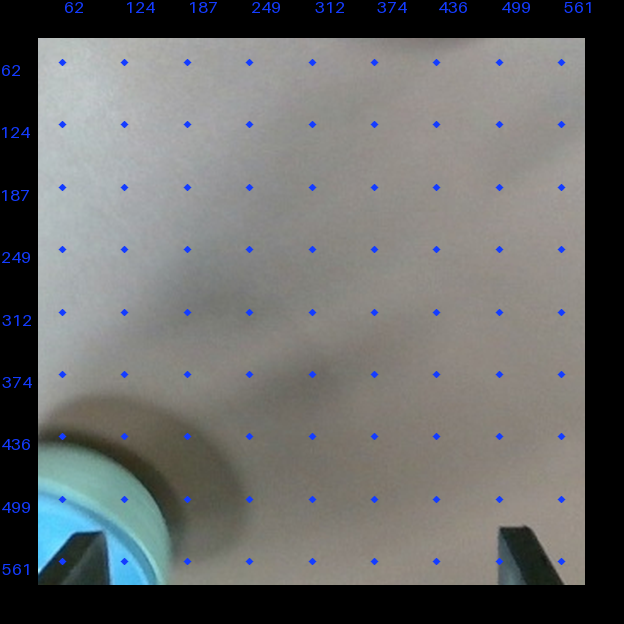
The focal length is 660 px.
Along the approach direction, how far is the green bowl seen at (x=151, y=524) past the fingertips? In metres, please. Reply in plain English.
Around 0.164 m to go.

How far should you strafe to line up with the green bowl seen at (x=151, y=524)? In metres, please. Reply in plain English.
My estimate is 0.089 m left.

